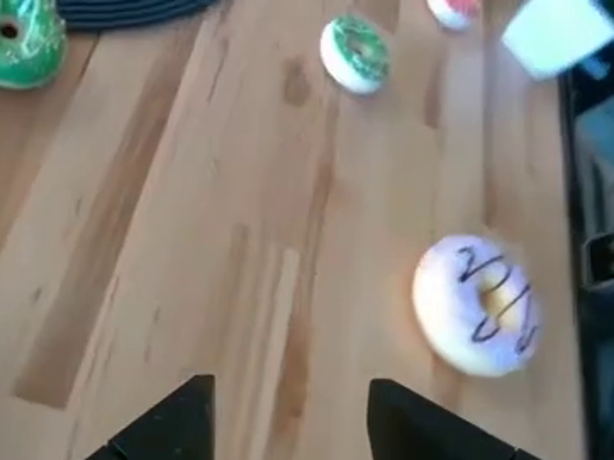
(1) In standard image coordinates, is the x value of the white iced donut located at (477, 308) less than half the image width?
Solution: no
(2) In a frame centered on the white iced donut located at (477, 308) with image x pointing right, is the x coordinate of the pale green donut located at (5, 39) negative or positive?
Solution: negative
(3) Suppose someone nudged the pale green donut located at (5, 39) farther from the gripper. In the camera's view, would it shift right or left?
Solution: left
